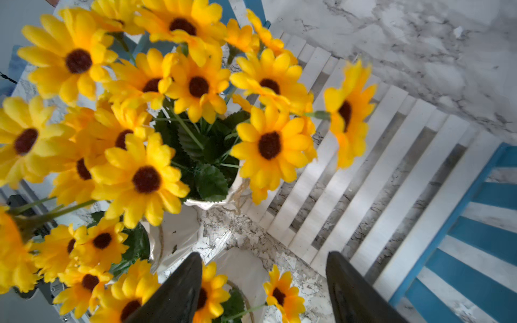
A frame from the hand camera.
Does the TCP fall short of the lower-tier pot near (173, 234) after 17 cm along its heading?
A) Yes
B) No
B)

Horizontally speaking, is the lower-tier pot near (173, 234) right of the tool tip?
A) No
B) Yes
A)

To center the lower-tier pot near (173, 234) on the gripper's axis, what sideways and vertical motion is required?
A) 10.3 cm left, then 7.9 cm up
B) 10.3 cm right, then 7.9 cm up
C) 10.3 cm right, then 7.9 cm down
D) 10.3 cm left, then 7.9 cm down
D)

